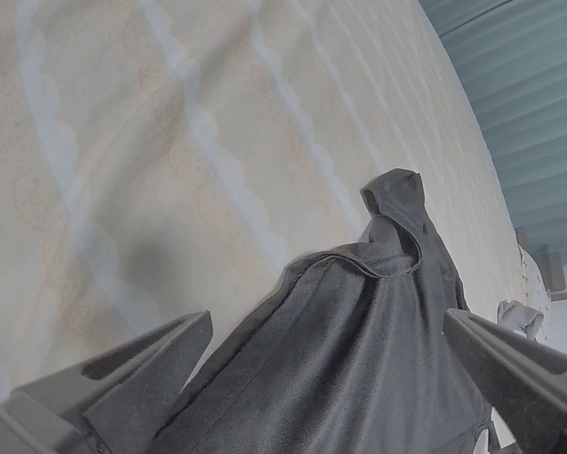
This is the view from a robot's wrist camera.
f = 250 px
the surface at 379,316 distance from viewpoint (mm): 177
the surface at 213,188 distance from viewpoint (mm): 132
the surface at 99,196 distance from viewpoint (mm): 97
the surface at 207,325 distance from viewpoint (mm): 102
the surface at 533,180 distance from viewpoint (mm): 1021
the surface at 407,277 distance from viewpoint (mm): 223
